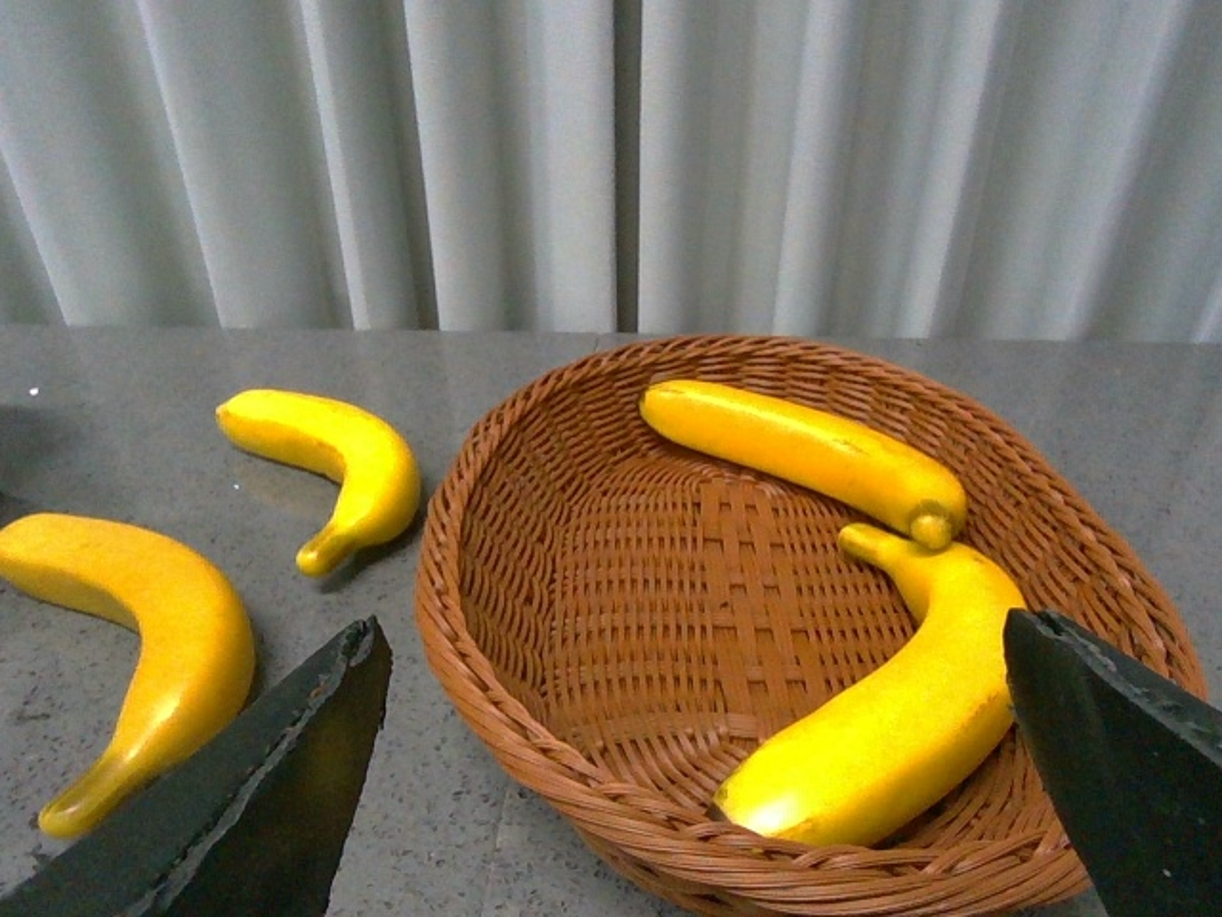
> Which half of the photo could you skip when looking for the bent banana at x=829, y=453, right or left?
Left.
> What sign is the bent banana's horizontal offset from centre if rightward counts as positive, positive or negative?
Positive.
